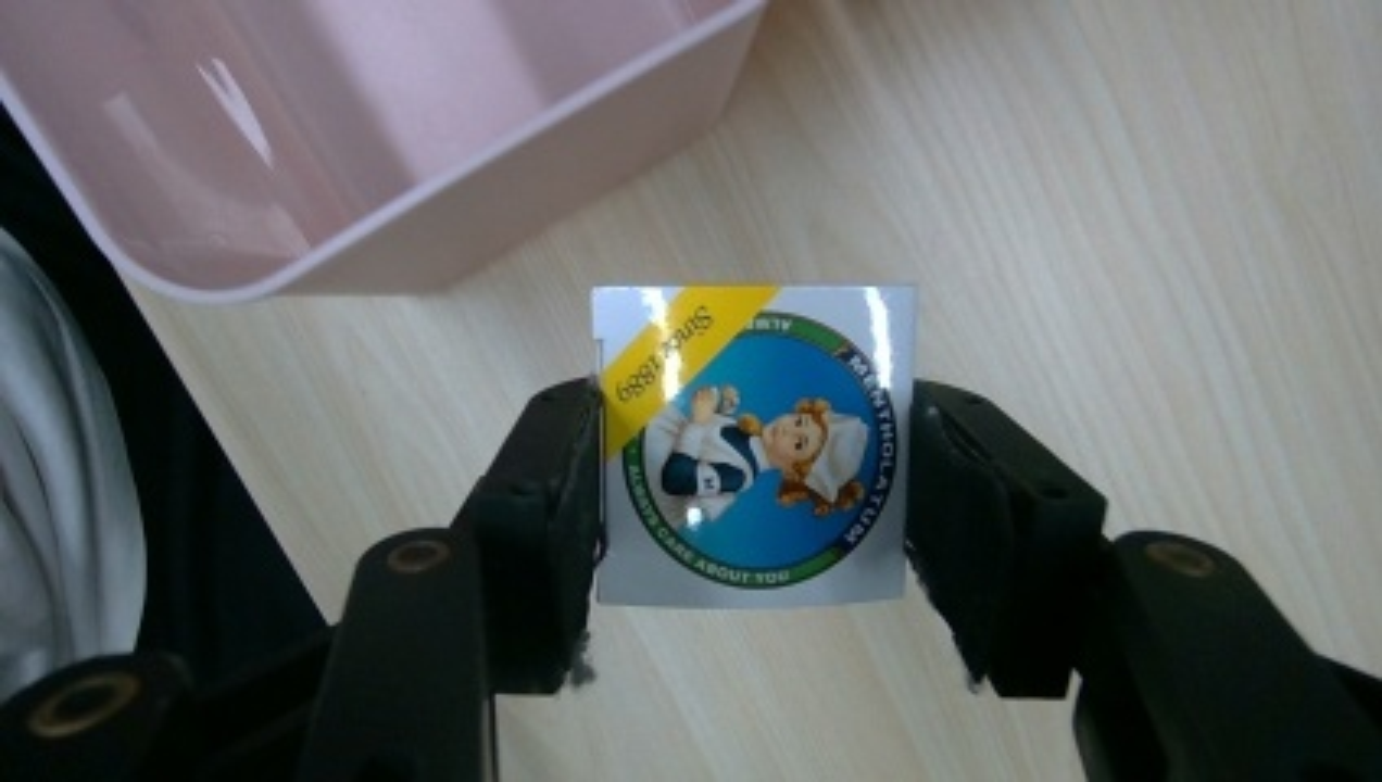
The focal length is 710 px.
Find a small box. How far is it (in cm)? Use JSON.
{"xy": [754, 373], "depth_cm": 9.7}
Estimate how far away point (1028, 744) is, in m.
0.30
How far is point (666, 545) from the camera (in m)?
0.10
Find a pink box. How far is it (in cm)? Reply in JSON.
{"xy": [294, 144], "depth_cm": 25.6}
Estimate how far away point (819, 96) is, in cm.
26.2
